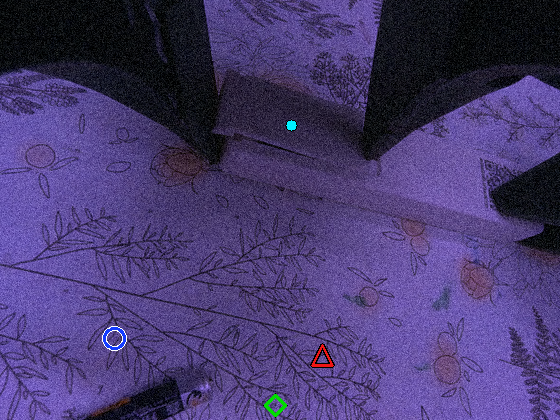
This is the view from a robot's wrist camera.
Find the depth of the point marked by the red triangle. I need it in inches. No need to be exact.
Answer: Looks like 5 inches.
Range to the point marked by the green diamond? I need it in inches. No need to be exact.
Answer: I'd estimate 5 inches.
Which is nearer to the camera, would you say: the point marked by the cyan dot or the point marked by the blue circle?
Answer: It's the point marked by the blue circle.
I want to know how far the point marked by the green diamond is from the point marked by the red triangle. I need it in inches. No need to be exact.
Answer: I get 1 inch.
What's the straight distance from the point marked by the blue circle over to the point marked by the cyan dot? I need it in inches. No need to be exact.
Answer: My estimate is 4 inches.
